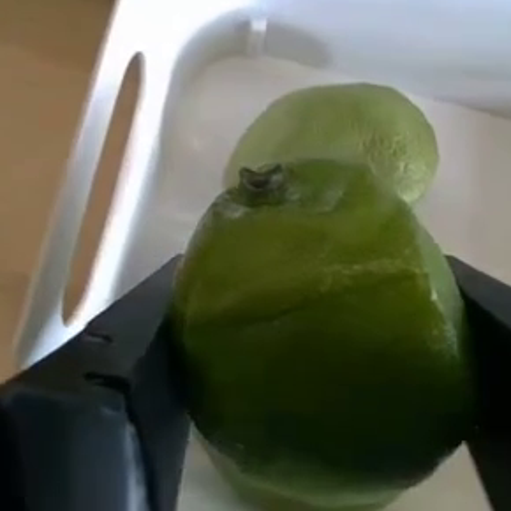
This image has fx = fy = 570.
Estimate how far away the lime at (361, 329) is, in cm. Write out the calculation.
Physical size ≈ 3.8 cm
Endpoints: (181, 360), (463, 313)
Size in pixels = √((463 - 181)² + (360 - 313)²) = 286 px
Depth = focal length × physical size / size in pixels = 570 × 3.8 / 286 = 7.6 cm
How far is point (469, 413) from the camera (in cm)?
7.7
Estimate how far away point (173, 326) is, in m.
0.078
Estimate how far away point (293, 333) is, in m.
0.070
